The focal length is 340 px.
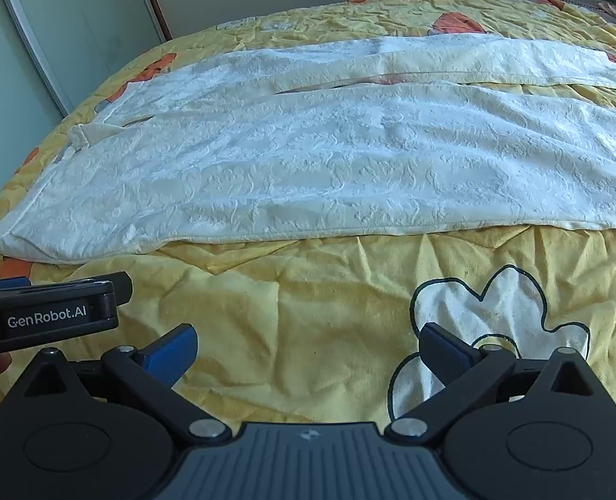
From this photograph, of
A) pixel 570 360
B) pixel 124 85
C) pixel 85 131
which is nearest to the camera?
pixel 570 360

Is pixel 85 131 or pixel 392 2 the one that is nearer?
pixel 85 131

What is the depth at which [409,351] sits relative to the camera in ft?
0.50

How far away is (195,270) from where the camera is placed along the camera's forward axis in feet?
0.66

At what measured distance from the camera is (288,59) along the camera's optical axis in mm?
393

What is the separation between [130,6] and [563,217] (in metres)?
1.70

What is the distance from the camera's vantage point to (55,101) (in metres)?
0.83

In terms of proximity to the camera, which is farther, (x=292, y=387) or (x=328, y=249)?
(x=328, y=249)

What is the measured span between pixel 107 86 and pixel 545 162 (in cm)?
79.0

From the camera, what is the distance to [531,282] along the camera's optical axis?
6.19 inches

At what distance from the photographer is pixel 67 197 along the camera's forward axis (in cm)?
31.4

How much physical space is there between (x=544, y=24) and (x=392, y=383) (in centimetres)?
69.1

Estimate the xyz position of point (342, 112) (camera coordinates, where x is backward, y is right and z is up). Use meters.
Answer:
(-0.284, 0.030, 0.120)

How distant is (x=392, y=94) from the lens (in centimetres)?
29.6

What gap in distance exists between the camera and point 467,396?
65 millimetres

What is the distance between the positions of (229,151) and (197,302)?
147 mm

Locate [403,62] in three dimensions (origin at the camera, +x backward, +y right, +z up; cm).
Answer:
(-30.6, 9.8, 19.2)

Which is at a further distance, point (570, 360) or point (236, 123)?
point (236, 123)

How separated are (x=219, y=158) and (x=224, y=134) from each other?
0.147ft

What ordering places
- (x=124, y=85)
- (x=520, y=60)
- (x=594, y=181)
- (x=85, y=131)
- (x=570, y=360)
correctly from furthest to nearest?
(x=124, y=85), (x=85, y=131), (x=520, y=60), (x=594, y=181), (x=570, y=360)

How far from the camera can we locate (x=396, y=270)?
178 mm

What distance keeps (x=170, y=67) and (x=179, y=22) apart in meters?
1.18

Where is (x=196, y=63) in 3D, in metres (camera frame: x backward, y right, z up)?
(-0.488, -0.183, 0.307)
